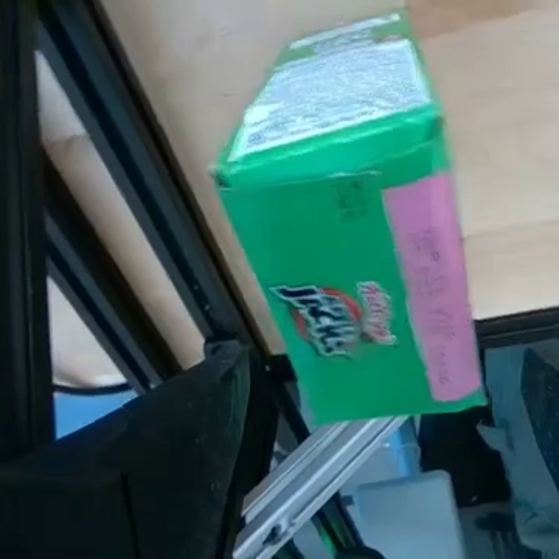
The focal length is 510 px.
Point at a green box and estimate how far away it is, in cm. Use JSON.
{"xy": [331, 170], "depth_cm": 8.2}
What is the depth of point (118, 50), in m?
0.177
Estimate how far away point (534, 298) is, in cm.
24.2
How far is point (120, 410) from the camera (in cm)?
7.2
